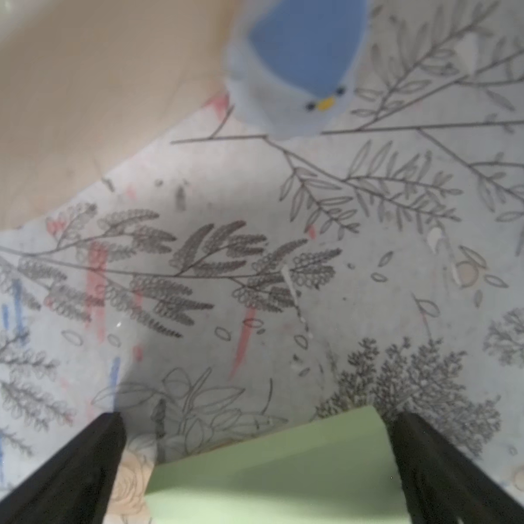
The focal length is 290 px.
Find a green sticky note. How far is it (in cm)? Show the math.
Pixel: (315, 472)
Edges: (159, 465), (395, 465)
Span in pixels = 395 - 159 = 236 px
Actual span ≈ 7.5 cm
Depth = focal length × actual span / span in pixels = 290 × 7.5 / 236 = 9.2 cm
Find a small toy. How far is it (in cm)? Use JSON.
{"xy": [295, 46], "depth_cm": 4.8}
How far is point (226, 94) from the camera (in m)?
0.082
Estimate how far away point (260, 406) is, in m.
0.097
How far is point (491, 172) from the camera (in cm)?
8.4
